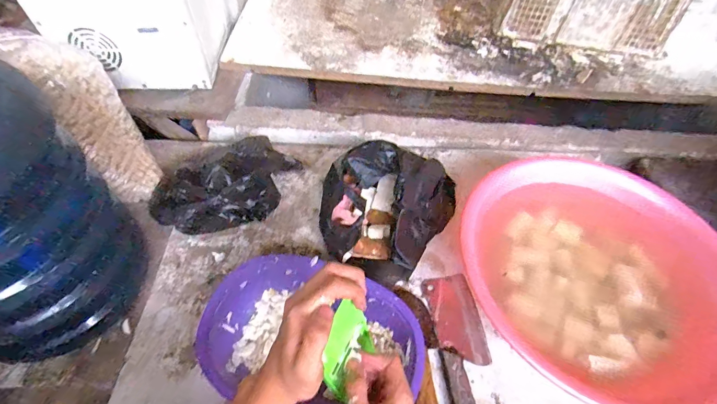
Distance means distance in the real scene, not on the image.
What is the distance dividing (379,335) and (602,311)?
13.43 inches

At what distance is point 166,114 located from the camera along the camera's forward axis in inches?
33.44

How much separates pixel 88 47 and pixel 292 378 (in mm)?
843

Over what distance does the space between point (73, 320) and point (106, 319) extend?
0.164 ft

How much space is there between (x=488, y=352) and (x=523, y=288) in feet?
0.374

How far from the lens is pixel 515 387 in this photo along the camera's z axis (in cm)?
54.1

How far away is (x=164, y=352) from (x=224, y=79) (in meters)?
0.639

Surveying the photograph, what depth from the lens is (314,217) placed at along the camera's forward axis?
0.710 m

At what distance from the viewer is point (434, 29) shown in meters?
1.069

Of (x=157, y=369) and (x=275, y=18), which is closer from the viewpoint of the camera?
(x=157, y=369)

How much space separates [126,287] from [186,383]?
0.170m

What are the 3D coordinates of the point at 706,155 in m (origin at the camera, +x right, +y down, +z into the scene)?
(0.774, -0.103, 0.820)

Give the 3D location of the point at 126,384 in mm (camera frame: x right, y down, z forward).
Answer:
(-332, 261, 527)

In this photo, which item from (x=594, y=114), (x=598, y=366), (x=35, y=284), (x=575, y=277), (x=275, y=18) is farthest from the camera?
(x=275, y=18)

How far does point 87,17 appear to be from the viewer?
0.737m

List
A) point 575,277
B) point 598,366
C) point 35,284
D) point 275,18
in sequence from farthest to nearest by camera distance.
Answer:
1. point 275,18
2. point 575,277
3. point 598,366
4. point 35,284

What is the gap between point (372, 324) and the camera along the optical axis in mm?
570

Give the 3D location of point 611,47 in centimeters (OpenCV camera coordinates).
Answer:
(70.5, -43.0, 102.5)

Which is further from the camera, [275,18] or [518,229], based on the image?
[275,18]

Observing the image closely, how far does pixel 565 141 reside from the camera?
0.854 m

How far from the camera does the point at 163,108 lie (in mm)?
850

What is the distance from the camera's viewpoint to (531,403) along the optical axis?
0.531m

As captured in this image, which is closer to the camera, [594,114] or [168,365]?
[168,365]
